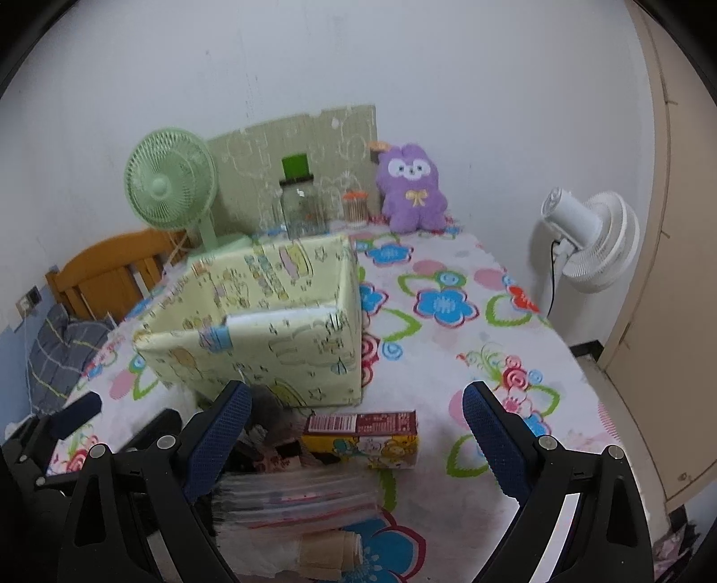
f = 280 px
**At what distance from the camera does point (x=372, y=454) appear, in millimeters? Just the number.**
160

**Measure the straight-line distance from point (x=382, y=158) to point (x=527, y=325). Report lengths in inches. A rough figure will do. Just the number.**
18

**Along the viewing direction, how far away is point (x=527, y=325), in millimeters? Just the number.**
278

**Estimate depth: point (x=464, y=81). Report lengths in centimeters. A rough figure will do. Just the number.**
46

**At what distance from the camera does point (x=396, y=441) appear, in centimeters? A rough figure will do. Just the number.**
15

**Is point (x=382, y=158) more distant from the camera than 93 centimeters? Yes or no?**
no

